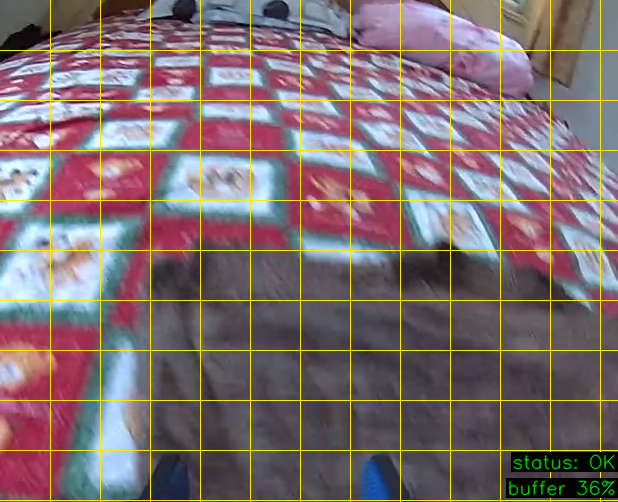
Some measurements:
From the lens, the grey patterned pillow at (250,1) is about 45.8 inches away.
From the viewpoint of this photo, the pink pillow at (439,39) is 46.0 inches away.
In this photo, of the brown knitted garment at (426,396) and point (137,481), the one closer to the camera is point (137,481).
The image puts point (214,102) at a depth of 20.5 inches.
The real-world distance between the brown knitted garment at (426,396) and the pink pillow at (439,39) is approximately 49.9 inches.
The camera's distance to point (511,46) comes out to 48.2 inches.
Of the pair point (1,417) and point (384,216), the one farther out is point (384,216).
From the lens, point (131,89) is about 21.7 inches away.
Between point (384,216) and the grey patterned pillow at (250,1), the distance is 44.8 inches.
